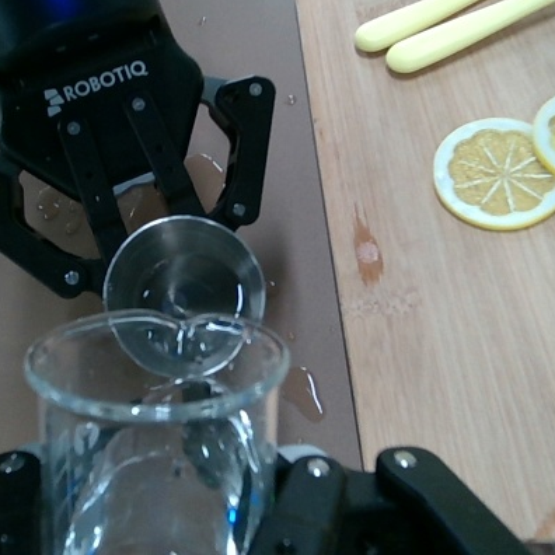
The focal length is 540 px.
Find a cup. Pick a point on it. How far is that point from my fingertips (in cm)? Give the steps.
Where the fingertips would meet: at (177, 418), depth ≈ 16.4 cm
Cup: at (159, 463), depth ≈ 9.9 cm
Ahead = object depth − fingertip depth = 9.9 − 16.4 = -6.5 cm
Right of the fingertips ≈ 0.1 cm
Down from the fingertips ≈ -1.5 cm
Straight-line distance = √(ahead² + right² + down²) = √((-6.5)² + 0.1² + (-1.5)²) = 6.7 cm
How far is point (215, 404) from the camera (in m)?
0.107
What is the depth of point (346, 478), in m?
0.108
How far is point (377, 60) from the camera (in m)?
0.306
